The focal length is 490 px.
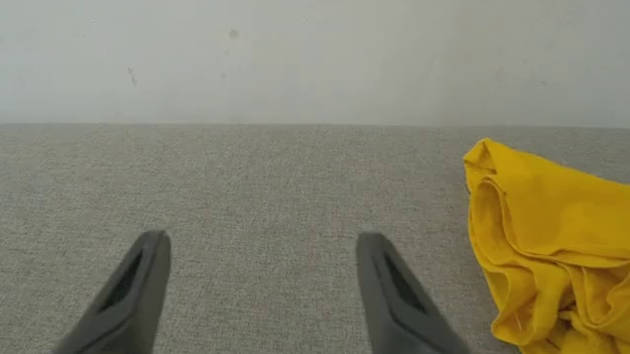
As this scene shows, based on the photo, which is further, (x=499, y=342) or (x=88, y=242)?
(x=88, y=242)

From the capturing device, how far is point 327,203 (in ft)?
1.025

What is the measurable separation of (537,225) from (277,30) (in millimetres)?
339

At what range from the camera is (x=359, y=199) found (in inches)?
12.50

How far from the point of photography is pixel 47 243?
274mm

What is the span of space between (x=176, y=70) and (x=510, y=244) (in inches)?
15.98

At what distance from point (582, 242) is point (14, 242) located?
0.996 feet

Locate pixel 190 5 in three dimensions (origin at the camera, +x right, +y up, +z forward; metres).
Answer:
(-0.127, 0.176, 0.492)

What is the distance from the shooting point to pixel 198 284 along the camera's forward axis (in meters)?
0.249

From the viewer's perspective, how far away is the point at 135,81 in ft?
1.783

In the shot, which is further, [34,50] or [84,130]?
[34,50]

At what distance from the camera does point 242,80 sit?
0.536m

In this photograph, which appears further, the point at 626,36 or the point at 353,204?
the point at 626,36

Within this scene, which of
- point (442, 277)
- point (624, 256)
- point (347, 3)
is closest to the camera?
point (624, 256)

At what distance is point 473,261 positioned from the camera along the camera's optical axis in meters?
0.271

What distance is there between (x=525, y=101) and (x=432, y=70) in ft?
0.342

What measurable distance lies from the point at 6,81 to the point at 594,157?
60.8 centimetres

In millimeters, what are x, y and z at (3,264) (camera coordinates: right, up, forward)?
(-176, -49, 259)

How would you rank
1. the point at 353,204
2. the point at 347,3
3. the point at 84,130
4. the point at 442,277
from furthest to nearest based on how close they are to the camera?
the point at 347,3 > the point at 84,130 > the point at 353,204 > the point at 442,277

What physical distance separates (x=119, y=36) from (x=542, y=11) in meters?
0.425

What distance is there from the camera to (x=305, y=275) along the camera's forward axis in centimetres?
25.7

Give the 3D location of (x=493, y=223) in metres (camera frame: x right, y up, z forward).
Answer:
(0.092, -0.024, 0.266)

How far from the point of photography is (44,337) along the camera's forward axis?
21.8 cm
